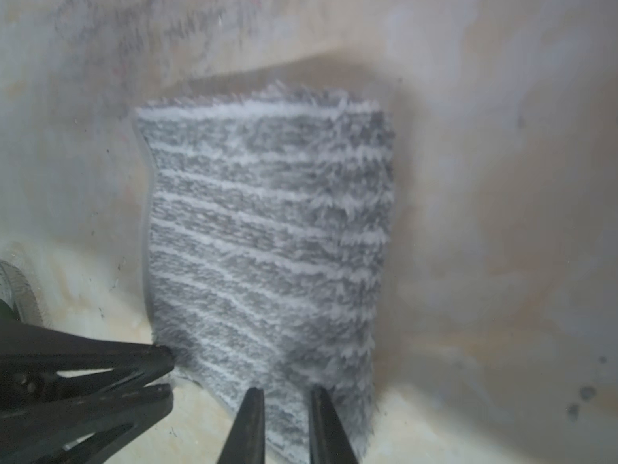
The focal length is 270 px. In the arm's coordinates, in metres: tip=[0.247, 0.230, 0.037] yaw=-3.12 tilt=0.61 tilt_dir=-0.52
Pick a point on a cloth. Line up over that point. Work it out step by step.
Cloth: at (270, 236)
Spot straight below the gripper: (309, 373)
Offset right in the picture ≈ -0.014 m
Offset up in the picture ≈ 0.049 m
Picture right, in the arm's axes = (cos(yaw), sin(yaw)) = (cos(-3.12), sin(-3.12)) = (-1.000, -0.022)
Picture up, in the arm's axes = (-sin(yaw), cos(yaw)) = (0.022, -1.000)
Move = offset right · picture right + offset up · picture up = -0.014 · (-1.000, -0.022) + 0.049 · (0.022, -1.000) = (0.015, -0.049) m
New position = tip + move = (0.247, 0.230) + (0.015, -0.049) = (0.262, 0.181) m
Distance to move = √(0.015² + (-0.049)²) = 0.051 m
Lined up before moving (within 0.02 m)? 0.051 ≥ 0.02, so no
